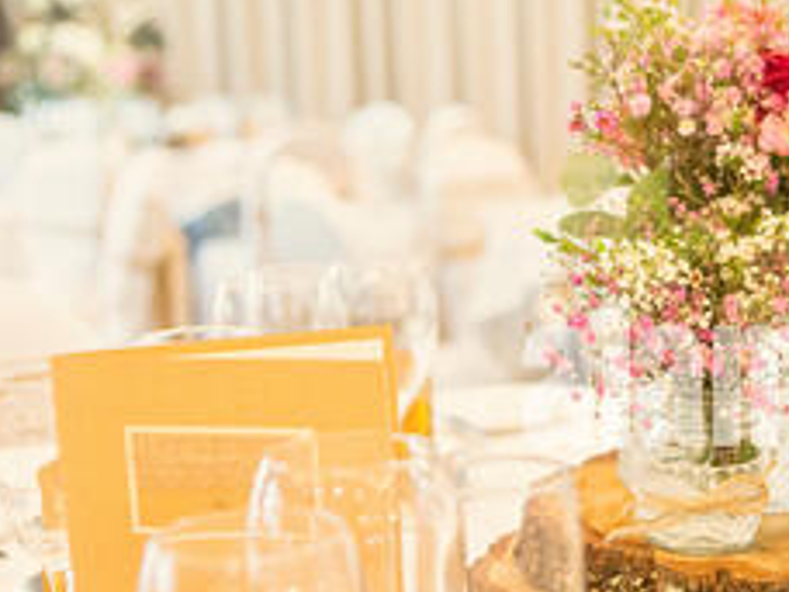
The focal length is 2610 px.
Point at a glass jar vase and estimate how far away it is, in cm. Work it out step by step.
Pixel: (693, 465)
Edge pixels: (676, 375), (714, 552)
Apparent size = √((714 − 676)² + (552 − 375)²) = 181 px
Actual size ≈ 8.5 cm
Depth = focal length × actual size / apparent size = 2610 × 8.5 / 181 = 122.6 cm
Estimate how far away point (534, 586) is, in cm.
96.9
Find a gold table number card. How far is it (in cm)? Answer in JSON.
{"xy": [136, 493], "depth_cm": 112.9}
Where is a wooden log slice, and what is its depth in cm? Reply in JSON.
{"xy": [735, 583], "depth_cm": 119.2}
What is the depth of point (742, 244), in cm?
119.4
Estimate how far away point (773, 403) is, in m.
1.211
